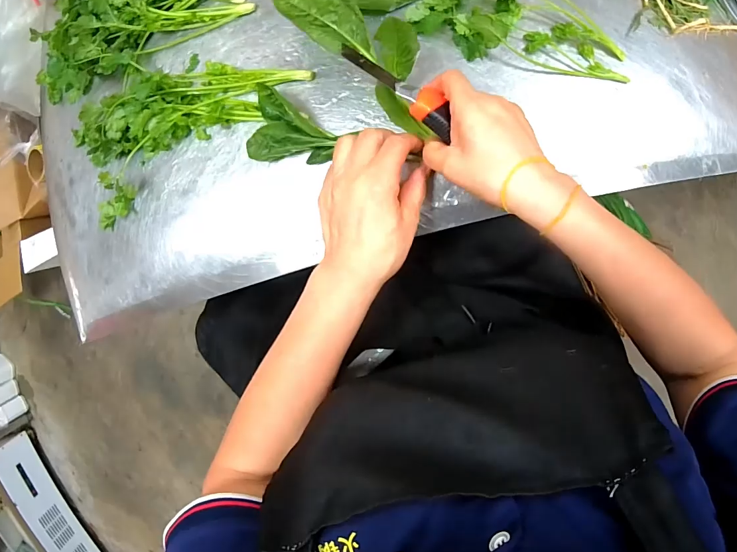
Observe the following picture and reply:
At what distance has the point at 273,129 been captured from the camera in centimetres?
35.2

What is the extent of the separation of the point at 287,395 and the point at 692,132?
1.500 feet

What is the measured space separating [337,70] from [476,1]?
0.154 m

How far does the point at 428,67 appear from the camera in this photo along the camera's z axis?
0.342 metres

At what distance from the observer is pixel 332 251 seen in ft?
1.021

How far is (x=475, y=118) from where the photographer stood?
25.8cm

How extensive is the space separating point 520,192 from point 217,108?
280mm

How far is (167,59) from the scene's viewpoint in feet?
1.252

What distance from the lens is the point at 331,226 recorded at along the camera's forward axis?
312mm

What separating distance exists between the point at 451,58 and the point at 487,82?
41 millimetres

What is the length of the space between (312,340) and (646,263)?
9.73 inches

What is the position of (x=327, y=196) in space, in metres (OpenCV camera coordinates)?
(-0.032, -0.062, 0.314)

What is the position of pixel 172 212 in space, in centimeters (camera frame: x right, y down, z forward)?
(-20.9, -7.1, 39.7)

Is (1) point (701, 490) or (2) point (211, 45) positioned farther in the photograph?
(2) point (211, 45)

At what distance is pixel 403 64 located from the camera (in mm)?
304

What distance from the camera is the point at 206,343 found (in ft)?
1.987

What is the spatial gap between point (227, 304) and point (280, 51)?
395mm

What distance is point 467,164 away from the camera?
271mm

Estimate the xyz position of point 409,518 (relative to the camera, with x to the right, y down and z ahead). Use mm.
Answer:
(18, 116, 170)
